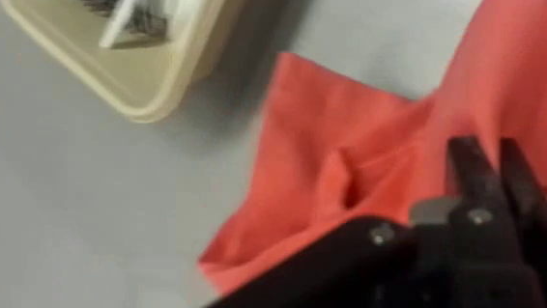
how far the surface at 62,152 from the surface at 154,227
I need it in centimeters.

Around 9.0 cm, point to point.

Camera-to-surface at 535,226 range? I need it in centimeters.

I'd say 12.4 cm.

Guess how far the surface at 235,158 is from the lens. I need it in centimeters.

Depth: 36.8 cm.

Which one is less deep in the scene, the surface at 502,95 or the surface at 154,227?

The surface at 502,95 is the nearer one.

